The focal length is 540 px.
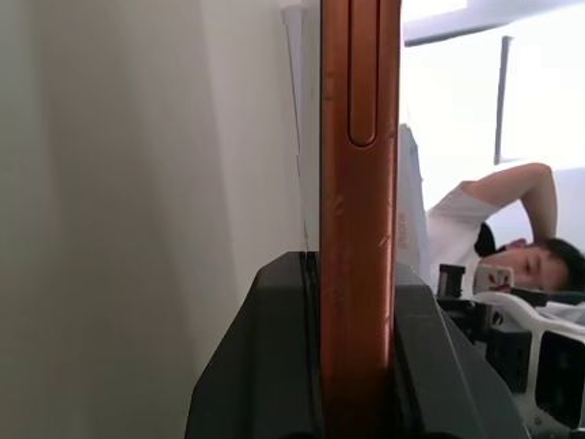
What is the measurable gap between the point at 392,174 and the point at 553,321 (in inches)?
10.06

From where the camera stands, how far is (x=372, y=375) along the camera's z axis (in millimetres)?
64

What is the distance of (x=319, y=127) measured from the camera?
0.068 m

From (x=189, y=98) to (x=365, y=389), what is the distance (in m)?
0.127

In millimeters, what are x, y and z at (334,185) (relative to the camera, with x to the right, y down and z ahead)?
(5, -4, 63)

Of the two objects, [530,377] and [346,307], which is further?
[530,377]

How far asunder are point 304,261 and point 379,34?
40 millimetres

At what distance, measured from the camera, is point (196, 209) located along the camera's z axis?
165 mm

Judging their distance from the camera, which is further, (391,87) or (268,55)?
(268,55)

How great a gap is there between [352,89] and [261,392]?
36 mm

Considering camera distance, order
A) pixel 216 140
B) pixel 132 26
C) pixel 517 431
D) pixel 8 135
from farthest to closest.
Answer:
pixel 216 140, pixel 132 26, pixel 8 135, pixel 517 431

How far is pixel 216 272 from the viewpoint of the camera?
0.563 feet

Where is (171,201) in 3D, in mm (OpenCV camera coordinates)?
(-34, -5, 150)

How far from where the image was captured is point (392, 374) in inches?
2.55

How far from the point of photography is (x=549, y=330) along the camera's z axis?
0.270 meters

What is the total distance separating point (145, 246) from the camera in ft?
0.439

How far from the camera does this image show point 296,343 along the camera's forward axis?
6.7cm

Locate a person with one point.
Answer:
(494, 235)
